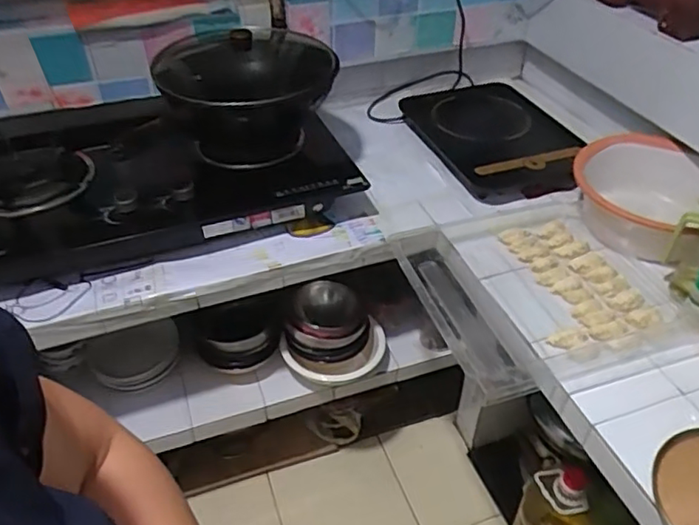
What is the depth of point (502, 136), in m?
1.238
